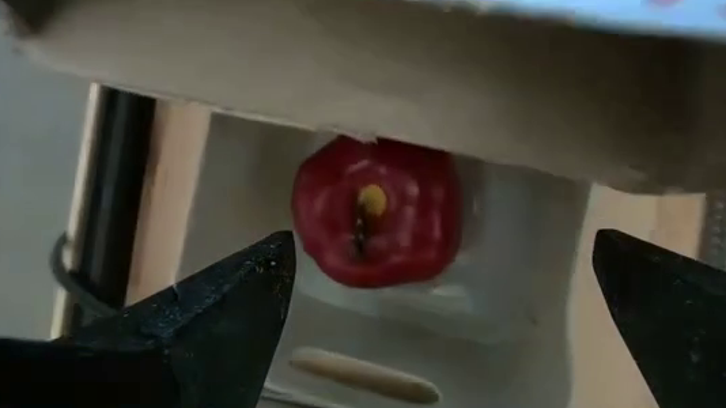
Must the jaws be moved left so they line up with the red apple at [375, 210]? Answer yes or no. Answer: Yes.
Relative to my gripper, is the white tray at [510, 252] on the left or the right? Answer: The white tray at [510, 252]? right.
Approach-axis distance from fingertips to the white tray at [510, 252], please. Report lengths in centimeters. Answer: 9.5 centimeters forward.
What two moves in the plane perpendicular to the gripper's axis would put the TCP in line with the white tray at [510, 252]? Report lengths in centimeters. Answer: Move the gripper 4.1 centimeters right and 5.5 centimeters down.
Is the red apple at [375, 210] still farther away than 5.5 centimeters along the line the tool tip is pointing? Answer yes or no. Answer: No.
